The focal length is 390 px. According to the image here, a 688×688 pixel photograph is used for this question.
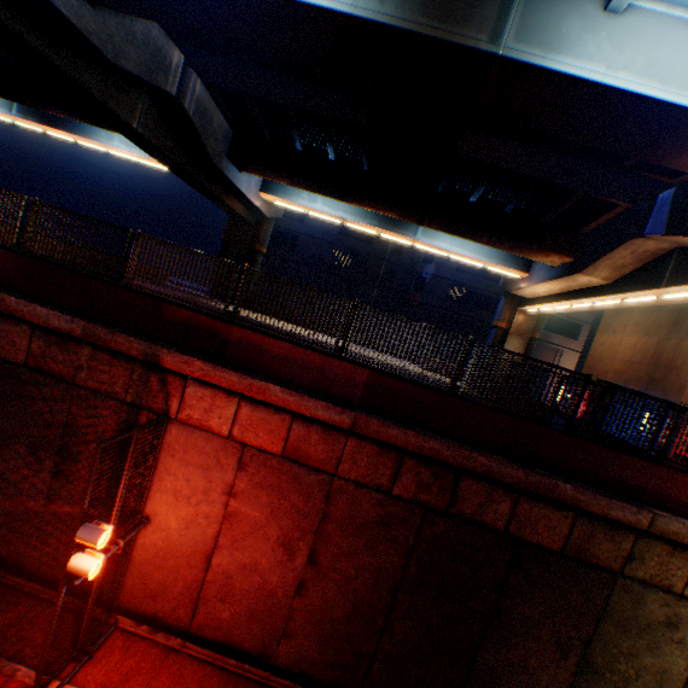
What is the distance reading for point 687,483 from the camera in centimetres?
760

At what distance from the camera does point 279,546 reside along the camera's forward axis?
8.22 m

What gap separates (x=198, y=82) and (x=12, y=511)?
1611 centimetres

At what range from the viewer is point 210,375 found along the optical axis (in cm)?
798

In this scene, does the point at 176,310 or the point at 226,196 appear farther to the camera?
the point at 226,196

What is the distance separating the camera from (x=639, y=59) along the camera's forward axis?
7.67 m

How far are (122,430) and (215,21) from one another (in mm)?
9973

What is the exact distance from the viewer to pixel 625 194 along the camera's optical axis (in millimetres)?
14985

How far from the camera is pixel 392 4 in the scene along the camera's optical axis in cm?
803

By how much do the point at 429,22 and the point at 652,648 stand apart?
44.1 feet

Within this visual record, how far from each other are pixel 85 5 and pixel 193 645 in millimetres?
16050

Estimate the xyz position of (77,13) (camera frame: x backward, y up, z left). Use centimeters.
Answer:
(-1032, 852, 689)

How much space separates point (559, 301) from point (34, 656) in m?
24.6

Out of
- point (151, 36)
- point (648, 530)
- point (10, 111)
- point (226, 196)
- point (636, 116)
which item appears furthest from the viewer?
point (10, 111)

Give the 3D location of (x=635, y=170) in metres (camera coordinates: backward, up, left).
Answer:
(-12.71, 5.57, -9.43)

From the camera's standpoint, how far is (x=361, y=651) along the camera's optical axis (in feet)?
26.8

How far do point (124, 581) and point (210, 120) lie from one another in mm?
17721

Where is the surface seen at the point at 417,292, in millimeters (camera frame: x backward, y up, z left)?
(-40943, 5299, -7696)

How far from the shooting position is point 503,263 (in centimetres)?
2399

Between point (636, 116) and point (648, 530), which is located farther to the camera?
point (636, 116)

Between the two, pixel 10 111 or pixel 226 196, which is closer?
pixel 226 196

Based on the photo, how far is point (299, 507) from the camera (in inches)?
320

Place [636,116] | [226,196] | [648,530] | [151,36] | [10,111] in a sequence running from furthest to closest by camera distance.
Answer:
[10,111], [226,196], [151,36], [636,116], [648,530]
